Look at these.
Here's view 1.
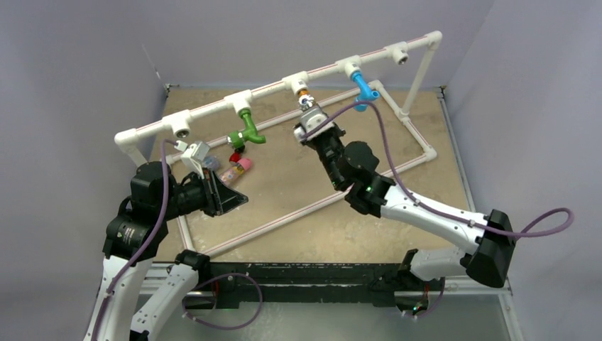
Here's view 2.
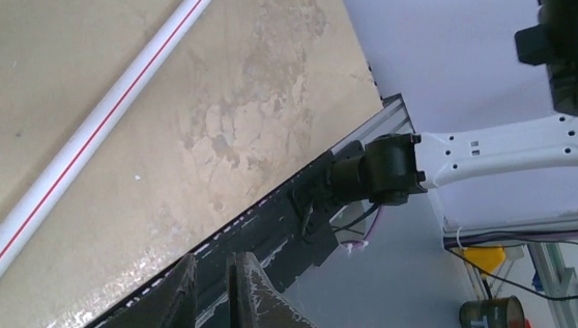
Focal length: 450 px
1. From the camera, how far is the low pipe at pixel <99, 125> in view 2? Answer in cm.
41.6
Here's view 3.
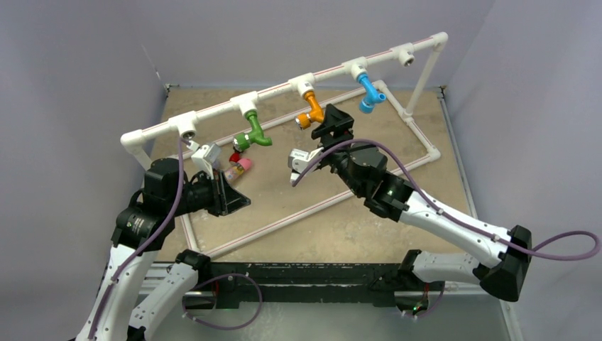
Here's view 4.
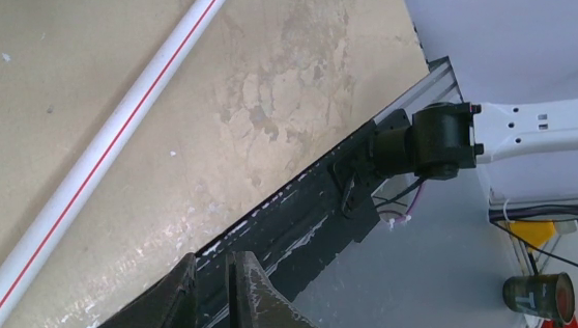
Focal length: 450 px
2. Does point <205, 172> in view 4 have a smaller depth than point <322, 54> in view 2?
Yes.
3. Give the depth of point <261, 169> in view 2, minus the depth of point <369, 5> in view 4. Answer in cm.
-11.6
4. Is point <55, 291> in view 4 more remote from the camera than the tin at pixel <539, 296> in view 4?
No.
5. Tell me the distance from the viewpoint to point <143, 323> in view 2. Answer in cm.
8.1
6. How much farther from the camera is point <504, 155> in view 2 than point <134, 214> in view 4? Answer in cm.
13.0
